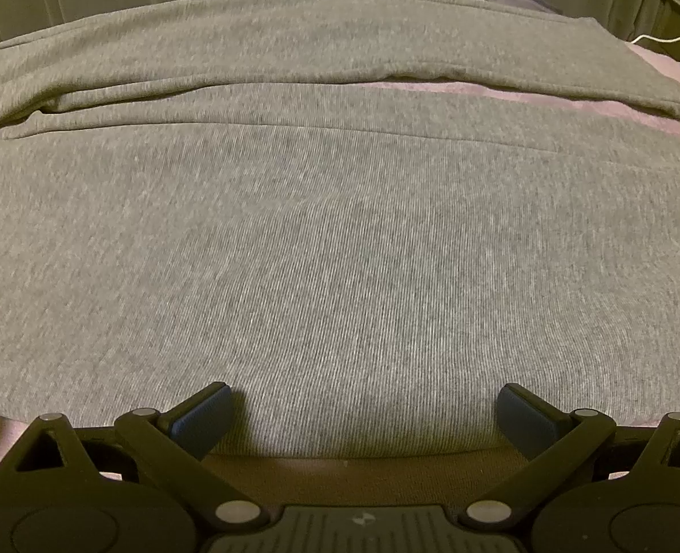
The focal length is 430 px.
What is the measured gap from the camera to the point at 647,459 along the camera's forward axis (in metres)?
0.06

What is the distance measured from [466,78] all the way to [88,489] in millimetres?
326

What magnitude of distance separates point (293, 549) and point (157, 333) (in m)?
0.14

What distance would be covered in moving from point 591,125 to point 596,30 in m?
0.27

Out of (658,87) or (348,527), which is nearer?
(348,527)

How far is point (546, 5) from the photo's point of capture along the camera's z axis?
92.3 cm

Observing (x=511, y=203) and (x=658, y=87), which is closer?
(x=511, y=203)

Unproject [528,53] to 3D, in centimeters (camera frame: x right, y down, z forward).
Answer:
(16.6, -20.2, 31.7)

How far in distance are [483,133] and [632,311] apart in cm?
14.0

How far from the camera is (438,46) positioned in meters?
0.31

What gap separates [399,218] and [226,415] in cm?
12.6

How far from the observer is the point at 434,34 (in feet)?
1.06

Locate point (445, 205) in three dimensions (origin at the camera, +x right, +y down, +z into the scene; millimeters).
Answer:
(53, -37, 211)

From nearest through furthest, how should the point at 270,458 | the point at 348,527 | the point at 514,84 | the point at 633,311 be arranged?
the point at 348,527 → the point at 270,458 → the point at 633,311 → the point at 514,84

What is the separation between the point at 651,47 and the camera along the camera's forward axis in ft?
2.64

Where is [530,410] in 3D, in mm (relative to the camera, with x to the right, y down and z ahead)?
(52, 37, 106)

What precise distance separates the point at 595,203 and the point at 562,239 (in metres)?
0.04

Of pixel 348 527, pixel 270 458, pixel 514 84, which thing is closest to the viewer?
pixel 348 527

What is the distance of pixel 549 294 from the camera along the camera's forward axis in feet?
0.60

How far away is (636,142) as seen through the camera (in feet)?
0.83

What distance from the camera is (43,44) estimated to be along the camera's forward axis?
1.078ft

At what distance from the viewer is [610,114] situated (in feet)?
0.88

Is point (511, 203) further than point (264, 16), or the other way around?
point (264, 16)
